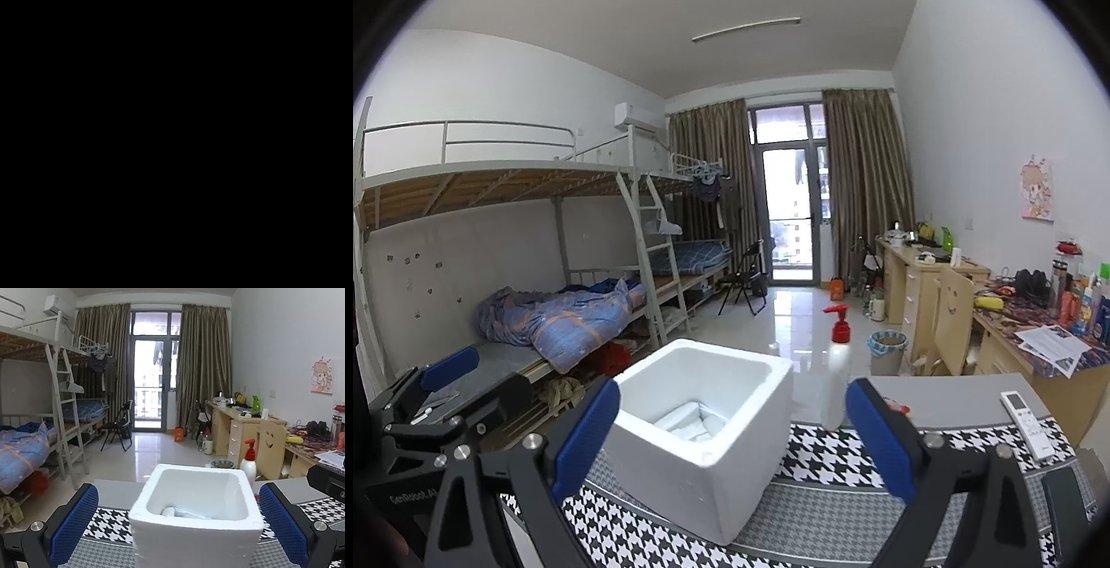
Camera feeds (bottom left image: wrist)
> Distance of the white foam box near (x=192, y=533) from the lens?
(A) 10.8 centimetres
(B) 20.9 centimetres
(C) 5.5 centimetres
B
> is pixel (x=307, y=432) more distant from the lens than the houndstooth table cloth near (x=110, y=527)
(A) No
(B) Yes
B
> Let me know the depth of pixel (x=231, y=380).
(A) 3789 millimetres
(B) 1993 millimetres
A
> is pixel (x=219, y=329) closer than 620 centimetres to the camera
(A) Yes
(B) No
A
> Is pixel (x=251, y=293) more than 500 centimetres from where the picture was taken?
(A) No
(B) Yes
A
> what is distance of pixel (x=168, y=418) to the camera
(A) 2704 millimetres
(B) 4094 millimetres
B
